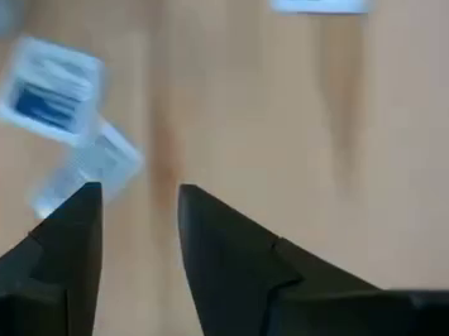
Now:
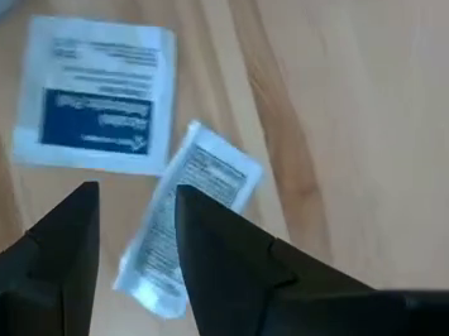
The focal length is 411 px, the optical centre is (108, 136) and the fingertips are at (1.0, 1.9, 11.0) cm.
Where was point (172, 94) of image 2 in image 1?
[96, 100]
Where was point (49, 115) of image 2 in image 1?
[21, 97]
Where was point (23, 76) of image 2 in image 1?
[10, 71]
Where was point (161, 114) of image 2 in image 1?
[85, 110]
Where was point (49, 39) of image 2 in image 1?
[30, 52]
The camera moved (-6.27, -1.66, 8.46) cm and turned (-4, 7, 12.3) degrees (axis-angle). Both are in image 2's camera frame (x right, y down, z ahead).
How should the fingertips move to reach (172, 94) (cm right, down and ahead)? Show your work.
Same point in image 1: (96, 100)
Lens distortion: small
Corrected for the turn = (96, 100) rotated by (4, -7, -12.3) degrees = (35, 79)
Disparity in x = 35 - 172 = -137 px
Pixels from centre = 35 - 108 = -73 px
Depth = (focal length * move right - pixels from centre * move ahead) / disparity = (411 * (-6.27) - (-73) * 8.46) / (-137) = (-2576.97 - (-617.58)) / (-137) = -1959.39 / (-137) = 14.3 cm
Right of the camera = (x - centre x) * depth / focal length = (172 - 108) * 14.3 / 411 = 2.2 cm
Down from the camera = (y - centre y) * depth / focal length = (94 - 136) * 14.3 / 411 = -1.5 cm
From the fingertips = (right, down, depth) - fingertips = (2.2, -1.5, 14.3) - (1.0, 1.9, 11.0) = (1.2, -3.4, 3.3) cm
If I closed now, would that point be between the fingertips? no
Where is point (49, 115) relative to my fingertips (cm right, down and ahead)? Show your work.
Same point in image 1: (21, 97)
Lens distortion: small
Corrected for the turn = (21, 97) rotated by (4, -7, -12.3) degrees = (-44, 92)
Disparity in x = -44 - 49 = -93 px
Pixels from centre = -44 - 108 = -152 px
Depth = (focal length * move right - pixels from centre * move ahead) / disparity = (411 * (-6.27) - (-152) * 8.46) / (-93) = (-2576.97 - (-1285.92)) / (-93) = -1291.05 / (-93) = 13.9 cm
Right of the camera = (x - centre x) * depth / focal length = (49 - 108) * 13.9 / 411 = -2.0 cm
Down from the camera = (y - centre y) * depth / focal length = (115 - 136) * 13.9 / 411 = -0.7 cm
From the fingertips = (right, down, depth) - fingertips = (-2.0, -0.7, 13.9) - (1.0, 1.9, 11.0) = (-3.0, -2.6, 2.9) cm
If I closed now, would that point be between the fingertips? no
